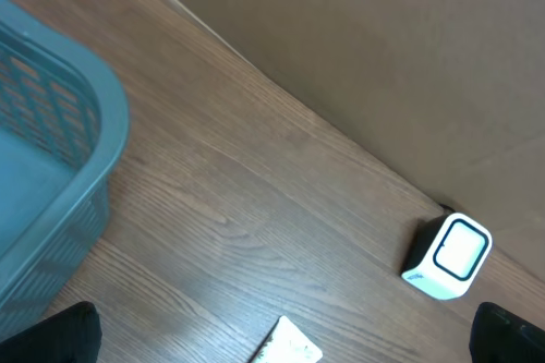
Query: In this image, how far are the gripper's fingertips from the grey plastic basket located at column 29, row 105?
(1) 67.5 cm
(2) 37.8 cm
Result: 2
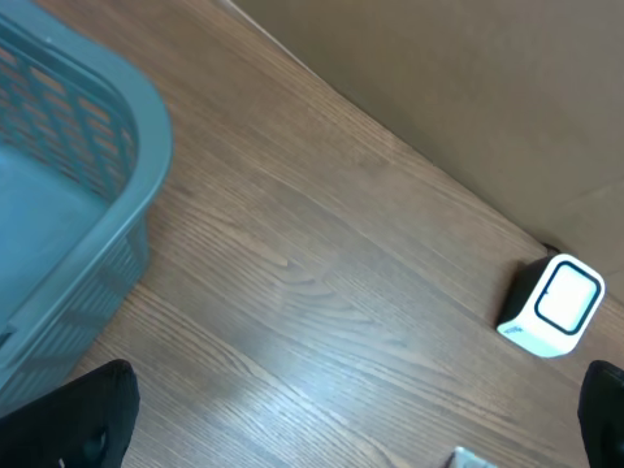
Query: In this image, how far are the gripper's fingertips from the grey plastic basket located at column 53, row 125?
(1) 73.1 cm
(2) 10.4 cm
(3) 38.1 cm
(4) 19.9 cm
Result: 3
